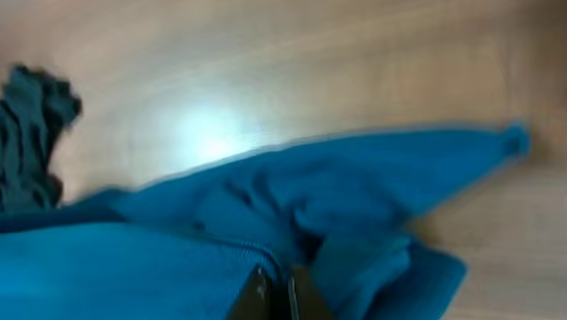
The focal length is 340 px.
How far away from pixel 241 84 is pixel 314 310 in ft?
1.151

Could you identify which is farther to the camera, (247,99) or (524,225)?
(247,99)

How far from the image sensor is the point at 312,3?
0.360 meters

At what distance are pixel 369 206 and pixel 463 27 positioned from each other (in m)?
0.173

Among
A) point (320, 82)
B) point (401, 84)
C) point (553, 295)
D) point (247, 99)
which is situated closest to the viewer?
point (553, 295)

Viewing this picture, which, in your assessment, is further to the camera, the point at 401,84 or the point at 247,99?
the point at 247,99

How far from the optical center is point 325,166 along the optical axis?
0.310 m

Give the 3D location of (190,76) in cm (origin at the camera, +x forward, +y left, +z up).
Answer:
(43.2, 11.9, 10.7)

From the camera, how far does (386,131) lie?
304 mm

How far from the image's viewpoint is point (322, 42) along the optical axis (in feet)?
1.147

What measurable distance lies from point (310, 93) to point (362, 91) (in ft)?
0.176

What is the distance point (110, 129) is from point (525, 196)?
502mm

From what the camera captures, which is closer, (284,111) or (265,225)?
(265,225)

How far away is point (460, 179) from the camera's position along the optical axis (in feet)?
0.874

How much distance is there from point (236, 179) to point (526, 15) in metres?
0.290

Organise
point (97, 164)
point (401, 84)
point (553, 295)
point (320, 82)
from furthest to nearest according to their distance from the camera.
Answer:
point (97, 164) > point (320, 82) > point (401, 84) > point (553, 295)

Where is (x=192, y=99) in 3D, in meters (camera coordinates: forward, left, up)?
(0.426, 0.114, 0.076)

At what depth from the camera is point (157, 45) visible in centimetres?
46.9

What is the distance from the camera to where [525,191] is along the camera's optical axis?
25.3cm

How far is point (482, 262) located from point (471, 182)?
0.062 meters

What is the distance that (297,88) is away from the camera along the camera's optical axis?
1.169 ft

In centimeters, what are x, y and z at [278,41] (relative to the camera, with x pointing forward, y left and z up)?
(37.5, 0.6, 13.2)

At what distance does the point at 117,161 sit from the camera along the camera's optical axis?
1.566ft
